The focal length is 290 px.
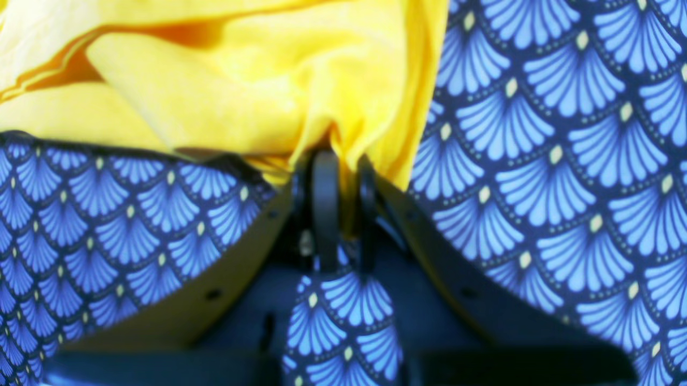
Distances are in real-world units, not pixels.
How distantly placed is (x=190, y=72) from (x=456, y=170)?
0.345 feet

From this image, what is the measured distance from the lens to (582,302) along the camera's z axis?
0.357ft

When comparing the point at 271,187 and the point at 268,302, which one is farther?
the point at 271,187

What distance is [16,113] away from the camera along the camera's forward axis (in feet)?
0.40

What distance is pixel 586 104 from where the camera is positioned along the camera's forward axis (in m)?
0.10

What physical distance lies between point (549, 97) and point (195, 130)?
0.419 ft

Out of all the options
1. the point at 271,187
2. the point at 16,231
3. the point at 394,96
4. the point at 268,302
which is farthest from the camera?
the point at 16,231

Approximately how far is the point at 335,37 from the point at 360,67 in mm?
14

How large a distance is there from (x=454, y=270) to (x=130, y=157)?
0.14m

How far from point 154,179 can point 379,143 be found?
0.336 ft

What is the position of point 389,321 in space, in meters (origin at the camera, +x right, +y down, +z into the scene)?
(0.019, 0.054, 0.123)

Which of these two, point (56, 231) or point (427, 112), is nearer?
point (427, 112)

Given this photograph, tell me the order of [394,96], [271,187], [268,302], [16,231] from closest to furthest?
1. [268,302]
2. [394,96]
3. [271,187]
4. [16,231]

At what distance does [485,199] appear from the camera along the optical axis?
4.36 inches

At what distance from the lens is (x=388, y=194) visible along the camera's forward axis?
89 mm

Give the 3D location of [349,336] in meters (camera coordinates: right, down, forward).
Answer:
(0.002, 0.061, 0.126)

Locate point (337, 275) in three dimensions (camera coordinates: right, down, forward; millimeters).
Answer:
(-3, 34, 123)

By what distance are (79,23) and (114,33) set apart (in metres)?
0.01

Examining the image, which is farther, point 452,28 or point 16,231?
point 16,231

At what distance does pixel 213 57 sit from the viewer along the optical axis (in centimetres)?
10.9

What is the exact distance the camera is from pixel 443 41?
0.11 metres

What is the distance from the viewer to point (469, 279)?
0.203ft

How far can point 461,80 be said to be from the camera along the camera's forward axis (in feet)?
0.35
